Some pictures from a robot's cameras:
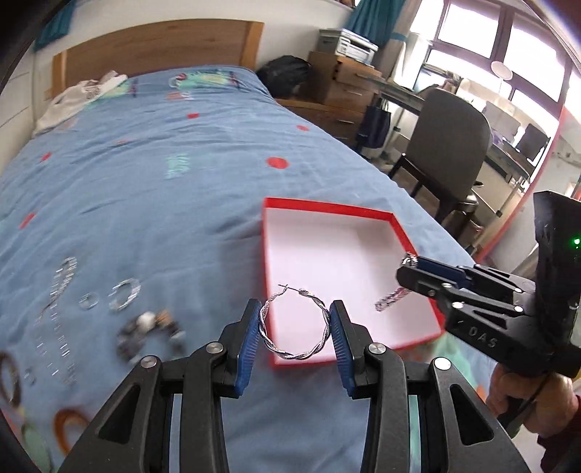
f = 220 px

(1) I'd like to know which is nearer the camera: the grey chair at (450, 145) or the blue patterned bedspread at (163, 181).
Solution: The blue patterned bedspread.
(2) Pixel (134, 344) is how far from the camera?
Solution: Around 15.3 centimetres.
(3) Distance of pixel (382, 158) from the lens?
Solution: Around 174.3 centimetres.
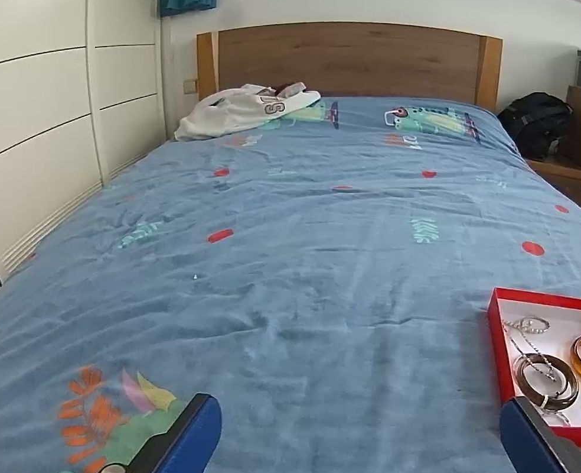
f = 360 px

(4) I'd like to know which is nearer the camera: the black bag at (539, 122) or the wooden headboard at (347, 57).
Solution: The black bag.
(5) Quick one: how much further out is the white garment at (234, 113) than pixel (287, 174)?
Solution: Around 57.9 centimetres.
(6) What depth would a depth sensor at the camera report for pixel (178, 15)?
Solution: Around 172.9 centimetres.
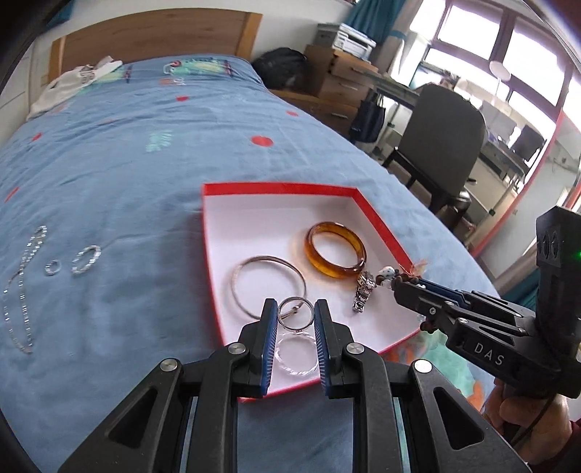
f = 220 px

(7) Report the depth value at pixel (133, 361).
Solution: Around 11.8 centimetres.
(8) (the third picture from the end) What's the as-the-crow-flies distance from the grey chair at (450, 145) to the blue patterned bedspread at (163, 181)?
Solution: Around 106.2 centimetres.
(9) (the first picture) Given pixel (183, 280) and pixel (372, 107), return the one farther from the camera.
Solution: Pixel (372, 107).
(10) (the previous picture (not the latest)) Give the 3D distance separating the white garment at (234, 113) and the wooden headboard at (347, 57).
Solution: Around 65.1 centimetres.
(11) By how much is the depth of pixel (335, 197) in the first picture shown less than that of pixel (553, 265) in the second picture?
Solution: 11.1 centimetres.
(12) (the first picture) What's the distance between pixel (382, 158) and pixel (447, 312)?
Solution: Around 195.1 centimetres.
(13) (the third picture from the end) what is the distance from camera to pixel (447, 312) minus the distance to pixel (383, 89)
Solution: Around -101.2 centimetres.
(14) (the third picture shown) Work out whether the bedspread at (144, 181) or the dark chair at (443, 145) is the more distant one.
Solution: The dark chair.
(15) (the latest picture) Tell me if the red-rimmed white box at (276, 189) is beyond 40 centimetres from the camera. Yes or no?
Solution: No.
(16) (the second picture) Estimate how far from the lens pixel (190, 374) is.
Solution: Around 36.0 centimetres.
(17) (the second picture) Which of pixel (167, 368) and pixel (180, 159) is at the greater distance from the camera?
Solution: Pixel (180, 159).
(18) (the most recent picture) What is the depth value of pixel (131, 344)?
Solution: Around 12.5 centimetres.
